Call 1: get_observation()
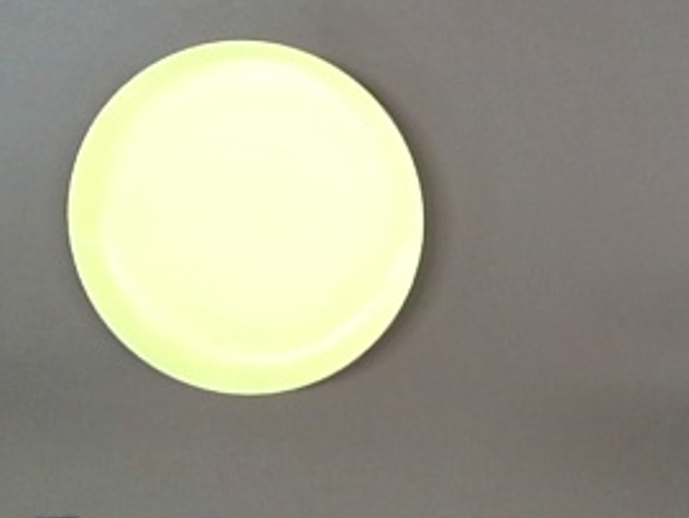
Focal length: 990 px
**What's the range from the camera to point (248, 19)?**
522 mm.

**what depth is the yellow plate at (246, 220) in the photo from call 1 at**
534 mm.

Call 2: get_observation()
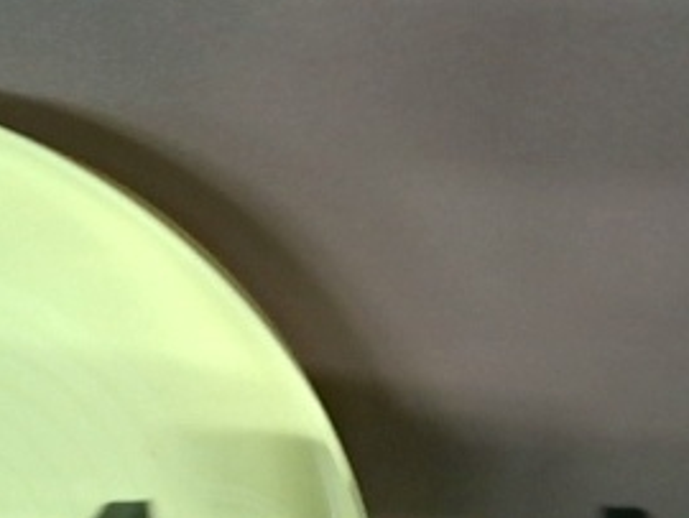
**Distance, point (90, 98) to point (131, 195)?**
18 mm.

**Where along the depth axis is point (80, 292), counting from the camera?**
179 mm.

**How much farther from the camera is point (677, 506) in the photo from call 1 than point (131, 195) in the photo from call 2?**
353 mm.

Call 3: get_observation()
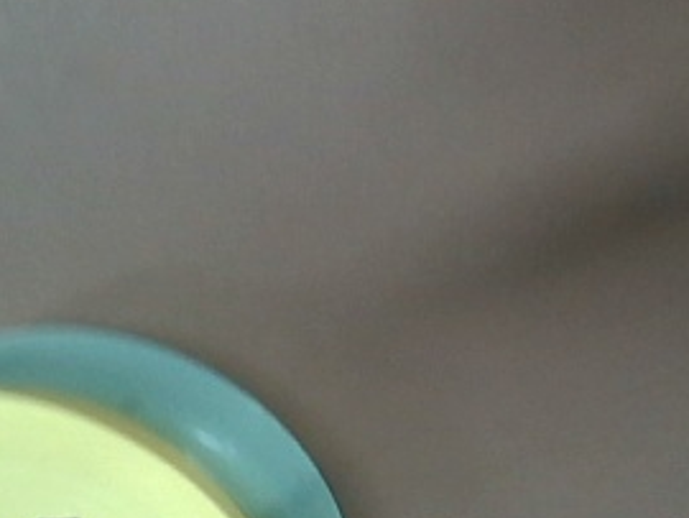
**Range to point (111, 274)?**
318 mm.

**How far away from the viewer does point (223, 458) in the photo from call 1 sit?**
559 mm.

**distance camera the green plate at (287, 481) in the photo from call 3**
325 mm.

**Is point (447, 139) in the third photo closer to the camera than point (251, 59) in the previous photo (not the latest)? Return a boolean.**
False

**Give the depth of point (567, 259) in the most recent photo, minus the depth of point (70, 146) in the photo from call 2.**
113 mm.

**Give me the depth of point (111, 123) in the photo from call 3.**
301 mm.

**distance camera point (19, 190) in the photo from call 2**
173 mm.

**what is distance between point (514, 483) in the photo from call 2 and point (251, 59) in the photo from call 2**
89 mm.

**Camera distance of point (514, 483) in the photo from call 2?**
182 mm.

